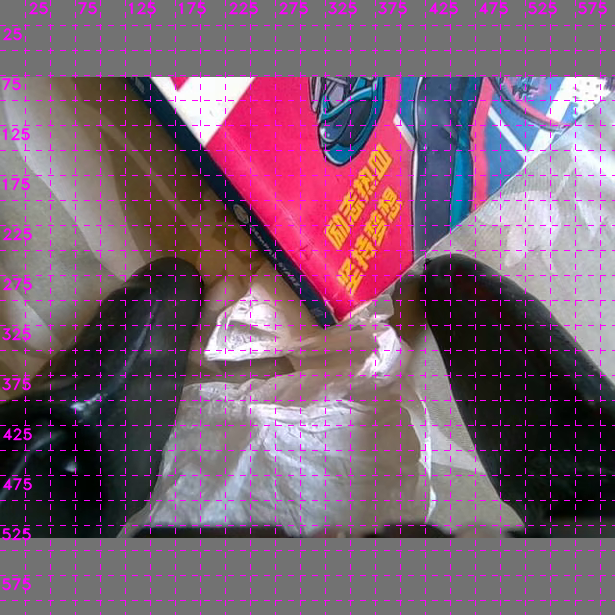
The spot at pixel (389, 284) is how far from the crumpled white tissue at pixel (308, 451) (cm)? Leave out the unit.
4.3

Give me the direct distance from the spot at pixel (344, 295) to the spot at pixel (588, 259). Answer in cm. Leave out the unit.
8.1

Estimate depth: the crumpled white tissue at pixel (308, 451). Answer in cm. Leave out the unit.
8.9

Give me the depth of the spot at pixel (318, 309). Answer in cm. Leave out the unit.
8.7

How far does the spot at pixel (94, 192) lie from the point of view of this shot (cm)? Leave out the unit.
9.1

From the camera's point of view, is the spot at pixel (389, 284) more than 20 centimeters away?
nope

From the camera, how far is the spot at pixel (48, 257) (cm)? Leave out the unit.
9.0

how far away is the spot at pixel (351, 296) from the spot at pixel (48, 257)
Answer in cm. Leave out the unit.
7.1

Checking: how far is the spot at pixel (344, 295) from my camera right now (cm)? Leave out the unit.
8.5

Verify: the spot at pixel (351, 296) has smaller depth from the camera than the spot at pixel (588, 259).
yep

